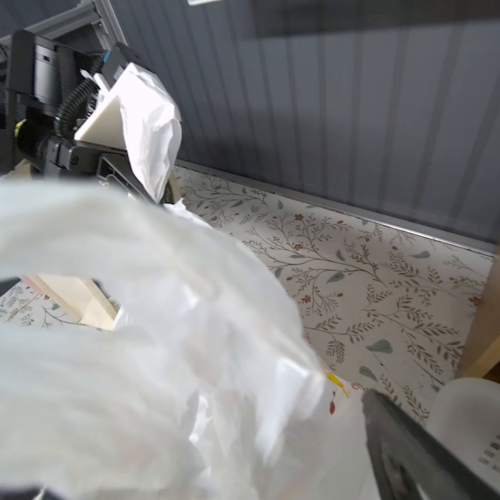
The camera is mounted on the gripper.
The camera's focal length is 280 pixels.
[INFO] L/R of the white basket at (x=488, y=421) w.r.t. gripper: right
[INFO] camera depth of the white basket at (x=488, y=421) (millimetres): 238
